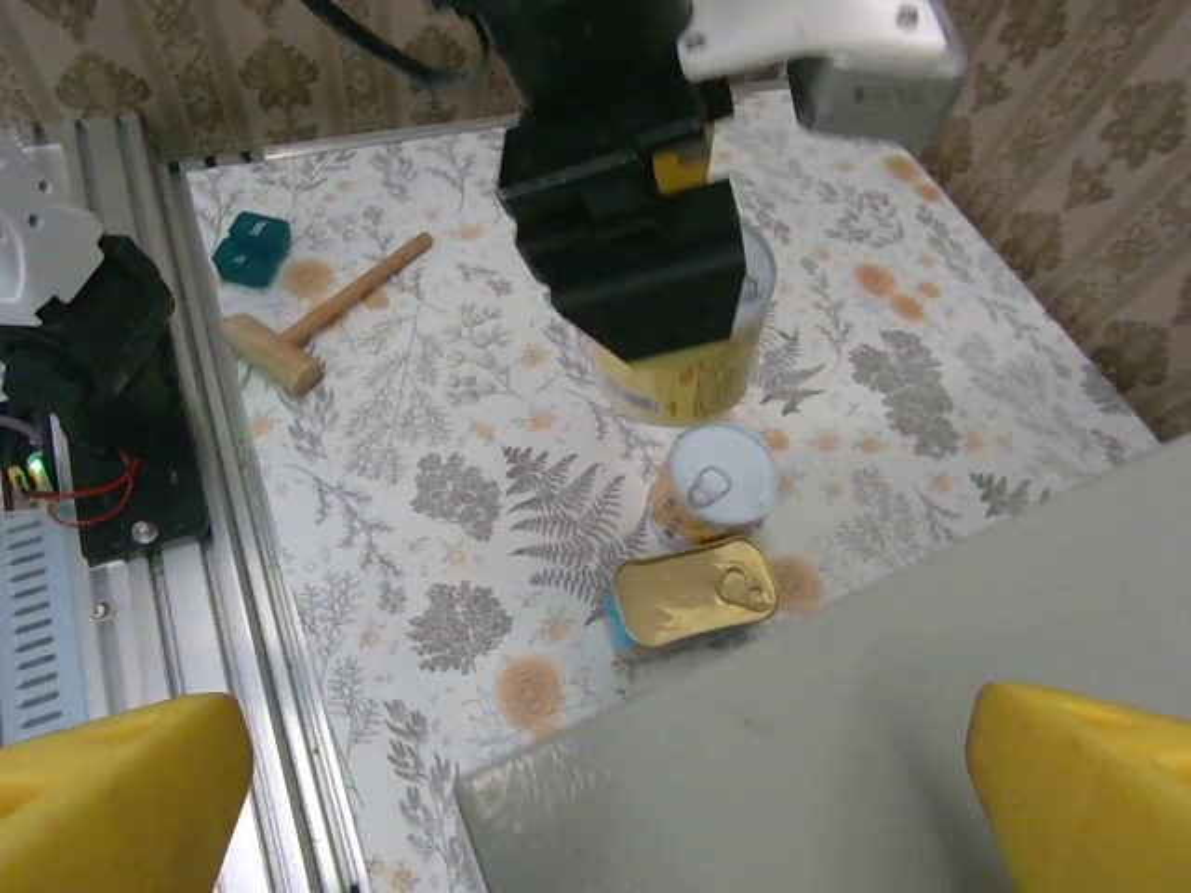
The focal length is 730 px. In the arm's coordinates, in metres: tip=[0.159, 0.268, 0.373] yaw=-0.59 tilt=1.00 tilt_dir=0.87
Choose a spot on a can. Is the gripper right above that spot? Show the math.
Can: pixel (717, 484)
Spot straight below the gripper: (597, 737)
Gap right in the picture ≈ 0.126 m
Gap up in the picture ≈ 0.205 m
Picture right, in the arm's axes = (cos(yaw), sin(yaw)) = (cos(-0.59), sin(-0.59)) = (0.831, -0.556)
Picture up, in the arm's axes = (-sin(yaw), cos(yaw)) = (0.556, 0.831)
Move = gap right × picture right + gap up × picture up = 0.126 × (0.831, -0.556) + 0.205 × (0.556, 0.831) = (0.219, 0.100) m
Target = tip + move = (0.159, 0.268) + (0.219, 0.100) = (0.378, 0.368) m
Length of the move = √(0.219² + 0.100²) = 0.241 m
Lined up (within 0.02 m)? 0.241 ≥ 0.02, so no
